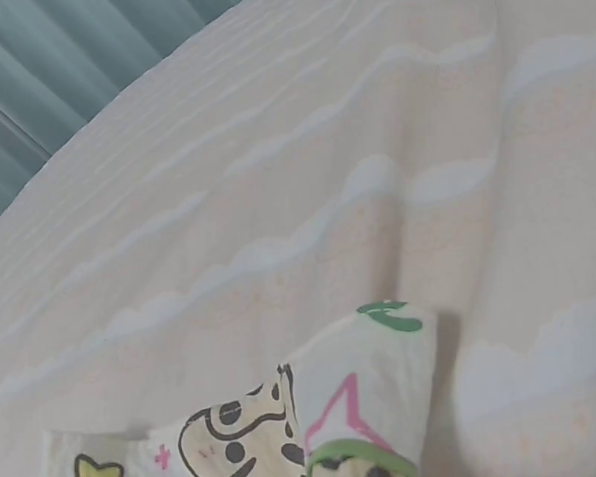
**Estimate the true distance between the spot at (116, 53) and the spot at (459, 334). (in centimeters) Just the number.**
139.7

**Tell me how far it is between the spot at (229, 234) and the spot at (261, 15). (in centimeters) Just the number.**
45.1

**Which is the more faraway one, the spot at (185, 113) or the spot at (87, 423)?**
spot at (185, 113)

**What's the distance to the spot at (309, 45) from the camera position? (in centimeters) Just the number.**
28.2

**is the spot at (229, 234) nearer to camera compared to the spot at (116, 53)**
Yep.

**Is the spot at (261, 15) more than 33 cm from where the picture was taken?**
Yep.

